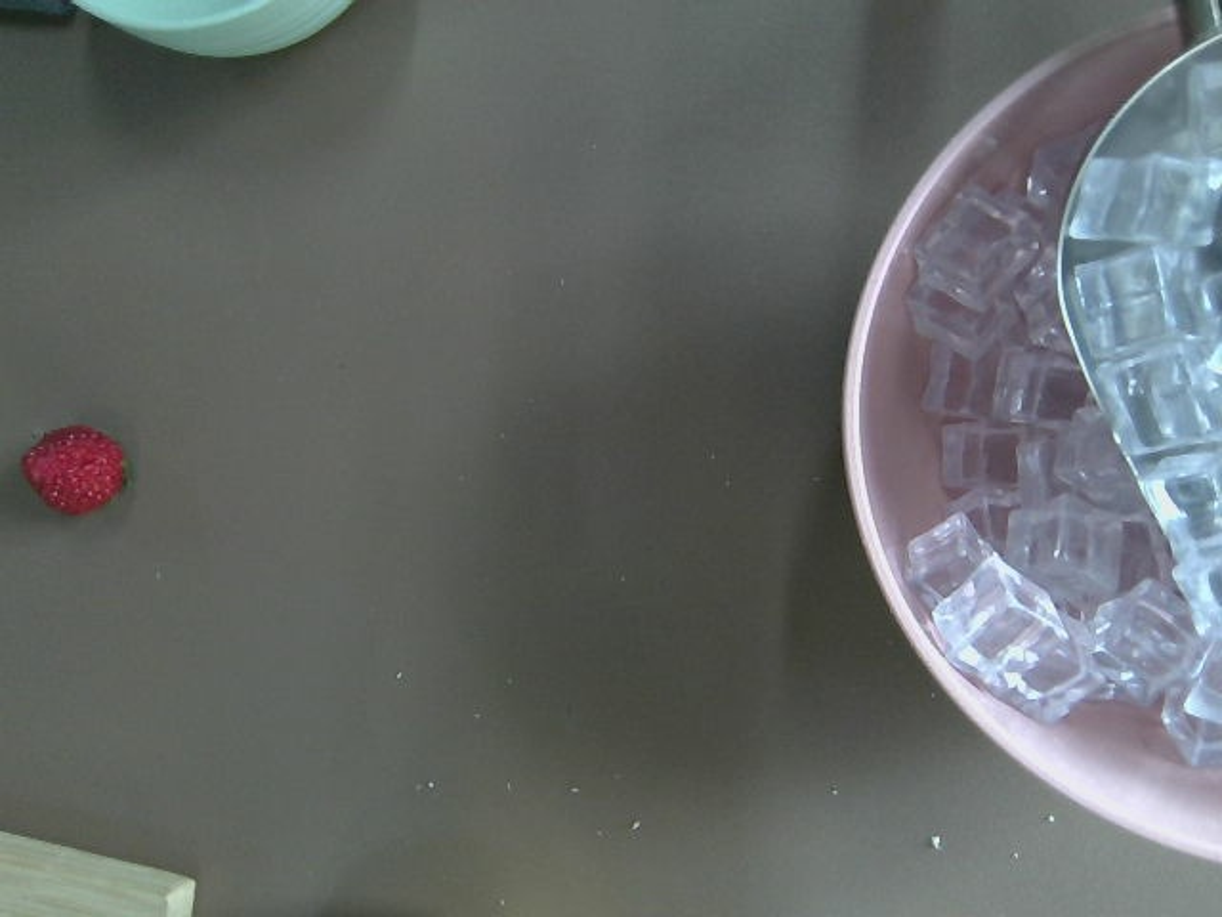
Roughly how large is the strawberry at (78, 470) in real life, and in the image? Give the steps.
True size ≈ 3.1 cm
Edges: (46, 434), (106, 501)
Size in the image = √((106 − 46)² + (501 − 434)²) = 90 px
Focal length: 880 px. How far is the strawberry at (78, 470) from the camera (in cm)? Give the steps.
Depth = focal length × true size ÷ size in the image = 880 × 3.1 ÷ 90 = 30.3 cm
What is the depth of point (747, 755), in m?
0.300
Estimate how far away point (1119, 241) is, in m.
0.213
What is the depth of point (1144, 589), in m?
0.230
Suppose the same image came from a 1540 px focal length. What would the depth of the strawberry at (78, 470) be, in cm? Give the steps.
Depth = focal length × true size ÷ size in the image = 1540 × 3.1 ÷ 90 = 53.0 cm
